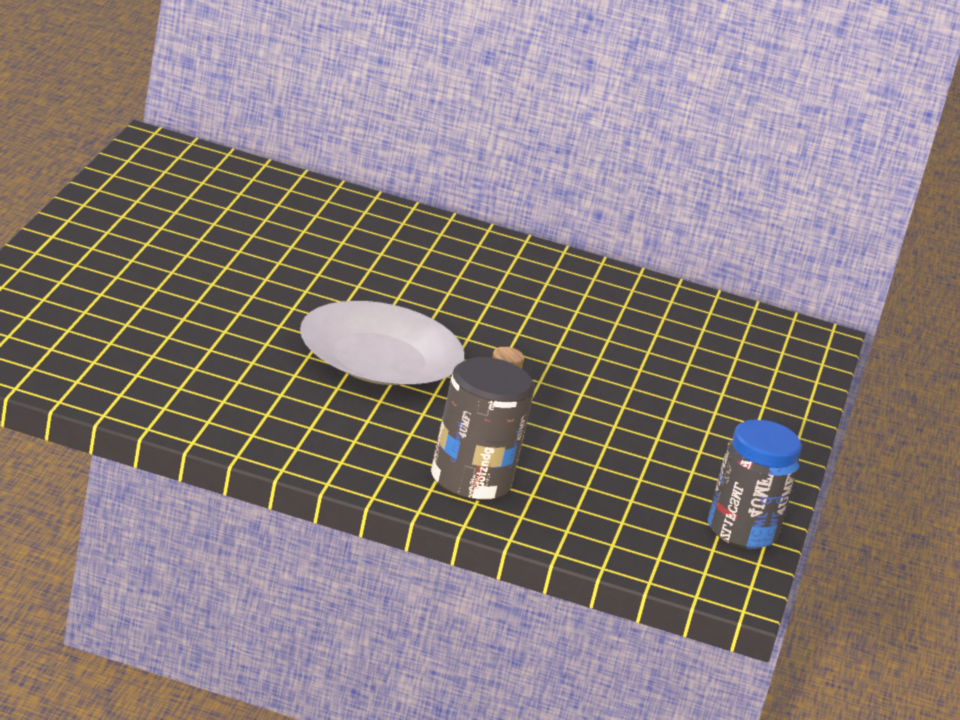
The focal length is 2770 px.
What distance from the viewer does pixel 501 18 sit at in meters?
2.955

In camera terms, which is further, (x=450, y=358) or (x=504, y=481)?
(x=450, y=358)

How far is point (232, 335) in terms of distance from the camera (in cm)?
264.7

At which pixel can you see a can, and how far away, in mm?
(482,428), 2429 mm

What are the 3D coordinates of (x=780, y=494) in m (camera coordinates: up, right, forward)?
(-0.119, 0.267, 2.461)

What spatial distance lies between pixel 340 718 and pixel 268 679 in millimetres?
100

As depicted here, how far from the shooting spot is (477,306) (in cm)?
280.1

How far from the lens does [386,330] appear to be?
8.868 feet

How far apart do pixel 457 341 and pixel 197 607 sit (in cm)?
82.8

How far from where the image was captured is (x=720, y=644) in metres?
2.388

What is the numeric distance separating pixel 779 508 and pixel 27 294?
2.439 feet

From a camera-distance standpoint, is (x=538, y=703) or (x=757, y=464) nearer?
(x=757, y=464)

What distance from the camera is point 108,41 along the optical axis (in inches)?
201.63

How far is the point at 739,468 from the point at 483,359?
0.247m

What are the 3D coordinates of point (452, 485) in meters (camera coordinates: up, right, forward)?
(-0.111, -0.024, 2.462)

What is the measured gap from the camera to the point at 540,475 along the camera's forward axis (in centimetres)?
253.0

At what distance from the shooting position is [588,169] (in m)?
3.004

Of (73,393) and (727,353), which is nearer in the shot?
(73,393)
